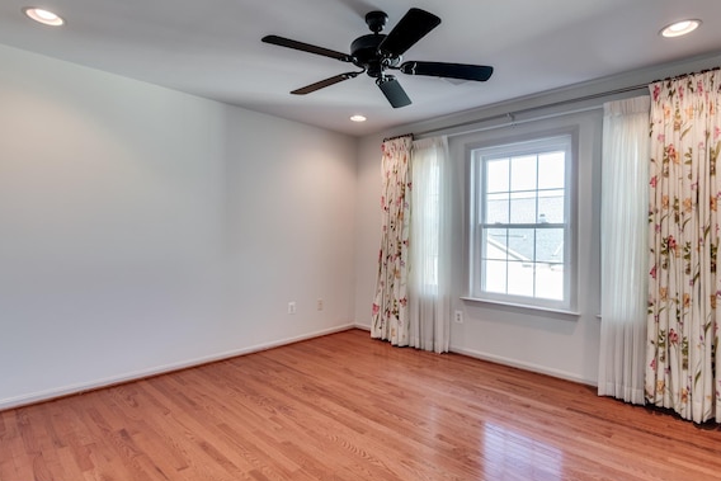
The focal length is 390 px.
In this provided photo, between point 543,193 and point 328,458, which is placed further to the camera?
point 543,193

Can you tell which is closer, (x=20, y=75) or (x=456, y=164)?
(x=20, y=75)

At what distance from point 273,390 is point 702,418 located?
290 cm

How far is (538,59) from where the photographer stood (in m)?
2.69

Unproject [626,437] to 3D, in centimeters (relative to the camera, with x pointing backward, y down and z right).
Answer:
(-235, 118, 160)

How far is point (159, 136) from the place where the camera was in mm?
3346

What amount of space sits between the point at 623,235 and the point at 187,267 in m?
3.55

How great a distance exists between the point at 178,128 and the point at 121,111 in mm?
445

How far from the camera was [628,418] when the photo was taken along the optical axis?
2.60 m

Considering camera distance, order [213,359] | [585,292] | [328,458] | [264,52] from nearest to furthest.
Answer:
[328,458]
[264,52]
[585,292]
[213,359]

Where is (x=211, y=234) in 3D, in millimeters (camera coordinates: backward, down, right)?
(-3700, -59, -1385)

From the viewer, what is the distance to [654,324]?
2.69 metres

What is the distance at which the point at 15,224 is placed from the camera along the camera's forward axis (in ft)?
8.86

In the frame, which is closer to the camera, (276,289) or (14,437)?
(14,437)

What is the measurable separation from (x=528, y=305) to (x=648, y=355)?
97 centimetres

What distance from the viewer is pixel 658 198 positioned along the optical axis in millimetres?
2683

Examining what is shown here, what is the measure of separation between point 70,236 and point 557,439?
354cm

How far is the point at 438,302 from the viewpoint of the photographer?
4.00 meters

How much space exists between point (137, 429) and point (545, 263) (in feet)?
10.8

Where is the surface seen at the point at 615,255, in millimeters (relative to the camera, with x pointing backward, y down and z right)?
(-2905, 113, 1897)

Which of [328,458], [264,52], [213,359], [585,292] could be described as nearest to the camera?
[328,458]

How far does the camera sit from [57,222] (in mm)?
2852

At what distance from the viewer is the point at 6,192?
267 cm
